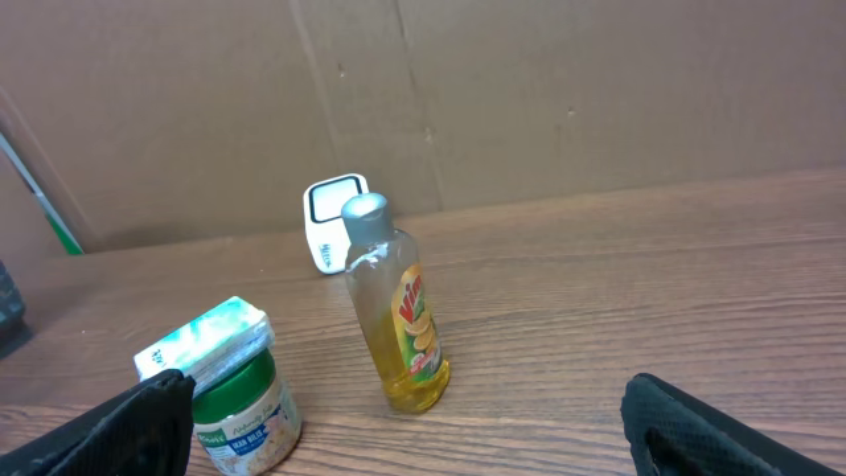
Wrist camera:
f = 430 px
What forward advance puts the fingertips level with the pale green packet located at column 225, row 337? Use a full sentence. The along-axis distance from the fingertips to the pale green packet located at column 225, row 337 works out to 5.8 in.
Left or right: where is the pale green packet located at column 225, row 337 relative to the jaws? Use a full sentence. Compared with the jaws, the pale green packet located at column 225, row 337 is off to the left.
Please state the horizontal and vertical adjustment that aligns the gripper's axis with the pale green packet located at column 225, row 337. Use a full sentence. To center the pale green packet located at column 225, row 337 on the tool axis, the gripper moves 4.9 in to the left and 3.9 in down.
